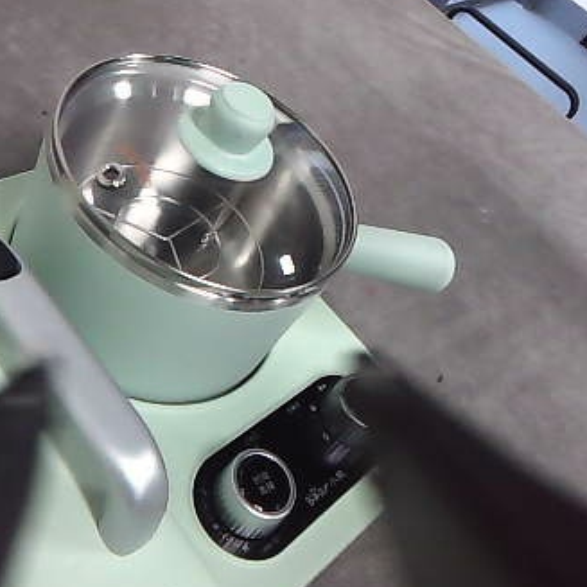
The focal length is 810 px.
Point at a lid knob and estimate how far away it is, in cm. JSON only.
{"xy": [225, 131], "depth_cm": 36.6}
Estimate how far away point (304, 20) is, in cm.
85.1
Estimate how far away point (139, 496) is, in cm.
29.2
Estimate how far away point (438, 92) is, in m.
0.85
